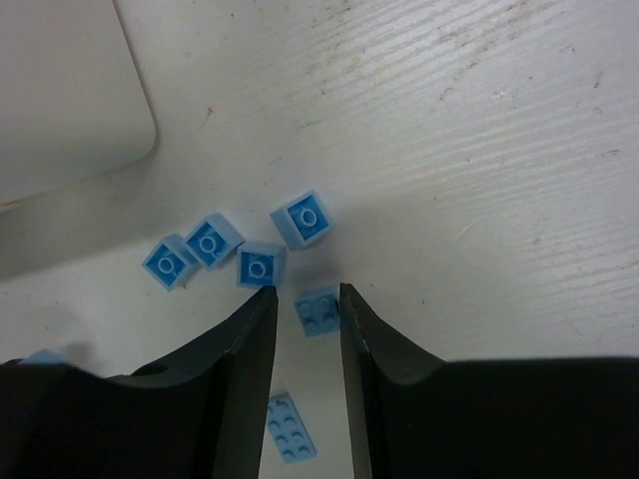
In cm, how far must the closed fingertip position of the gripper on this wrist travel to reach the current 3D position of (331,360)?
3.5

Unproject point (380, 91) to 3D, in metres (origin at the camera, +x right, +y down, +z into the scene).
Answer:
(0.021, -0.052, 0.137)

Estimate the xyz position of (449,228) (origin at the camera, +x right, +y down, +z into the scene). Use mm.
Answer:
(47, -5, 144)

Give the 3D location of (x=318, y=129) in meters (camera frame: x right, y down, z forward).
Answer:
(-0.001, -0.041, 0.143)

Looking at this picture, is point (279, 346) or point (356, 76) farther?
point (279, 346)

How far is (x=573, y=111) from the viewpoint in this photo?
12.8cm

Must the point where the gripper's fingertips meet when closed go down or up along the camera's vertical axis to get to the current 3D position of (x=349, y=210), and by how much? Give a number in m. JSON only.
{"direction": "up", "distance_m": 0.031}

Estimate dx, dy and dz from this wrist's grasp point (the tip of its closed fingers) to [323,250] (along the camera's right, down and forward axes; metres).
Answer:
(0.006, -0.016, 0.005)

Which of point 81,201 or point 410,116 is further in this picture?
point 81,201

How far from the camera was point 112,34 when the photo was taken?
13.3 centimetres

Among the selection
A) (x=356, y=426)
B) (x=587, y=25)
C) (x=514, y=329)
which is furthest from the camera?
(x=514, y=329)

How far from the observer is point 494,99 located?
13.1 centimetres

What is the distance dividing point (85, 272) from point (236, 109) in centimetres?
10.1

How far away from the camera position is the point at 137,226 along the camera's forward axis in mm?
165

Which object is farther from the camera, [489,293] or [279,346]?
[279,346]

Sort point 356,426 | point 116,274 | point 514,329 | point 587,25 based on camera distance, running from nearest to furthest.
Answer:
point 356,426, point 587,25, point 514,329, point 116,274

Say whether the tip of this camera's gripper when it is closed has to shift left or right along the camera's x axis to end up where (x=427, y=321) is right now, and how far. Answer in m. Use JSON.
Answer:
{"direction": "right", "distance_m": 0.047}

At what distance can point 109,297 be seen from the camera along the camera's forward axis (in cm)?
17.6

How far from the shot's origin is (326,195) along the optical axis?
0.148m

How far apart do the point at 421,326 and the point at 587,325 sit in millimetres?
60

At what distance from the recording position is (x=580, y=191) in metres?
0.134

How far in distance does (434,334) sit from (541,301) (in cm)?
4.1

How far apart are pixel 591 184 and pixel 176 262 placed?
153mm

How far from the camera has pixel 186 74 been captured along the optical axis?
0.480 feet

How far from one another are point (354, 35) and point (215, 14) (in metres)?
0.051

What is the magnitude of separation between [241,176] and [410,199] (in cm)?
6.5

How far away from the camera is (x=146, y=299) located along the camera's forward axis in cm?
17.3
